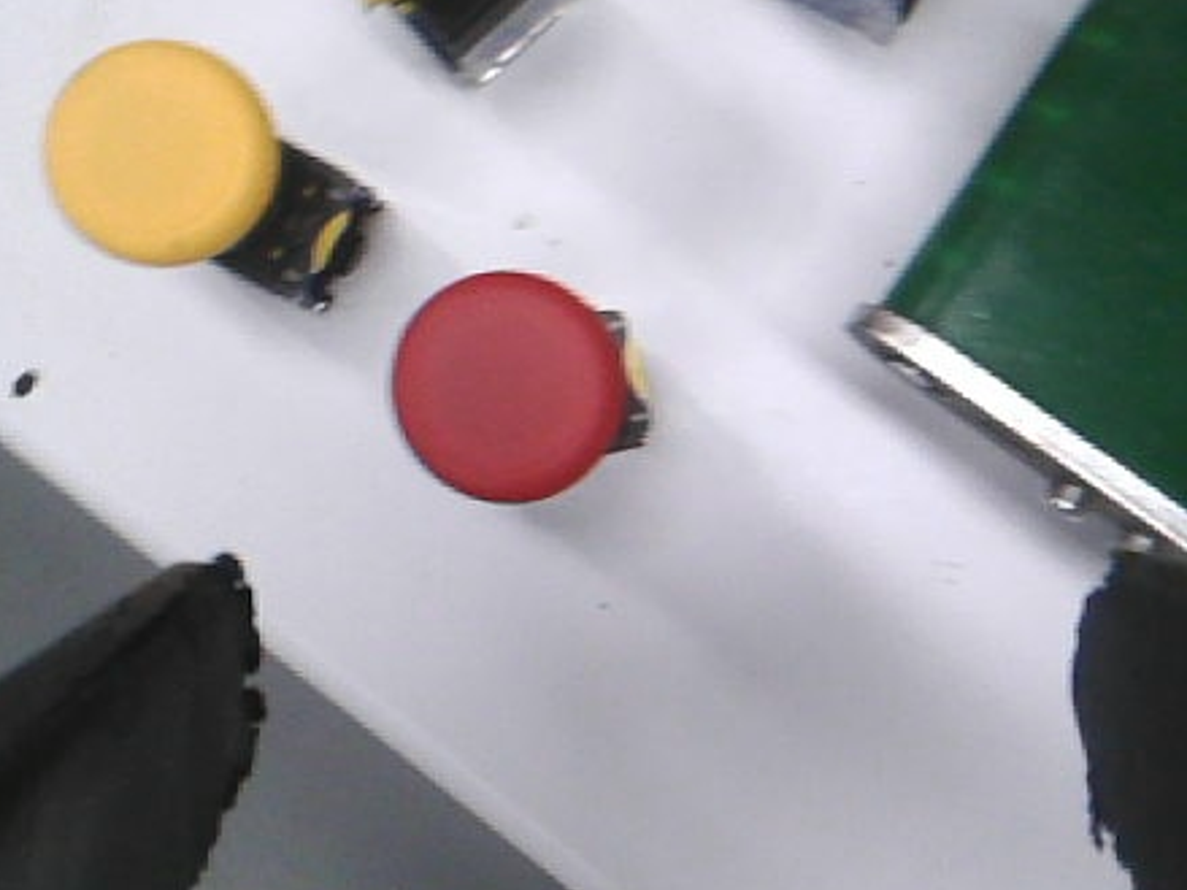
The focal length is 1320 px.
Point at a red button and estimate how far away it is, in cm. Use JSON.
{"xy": [512, 388], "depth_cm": 21.6}
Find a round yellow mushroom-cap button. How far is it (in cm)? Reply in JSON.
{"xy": [163, 147], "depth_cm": 21.8}
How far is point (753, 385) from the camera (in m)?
0.289
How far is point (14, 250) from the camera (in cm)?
29.4
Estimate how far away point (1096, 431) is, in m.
0.217
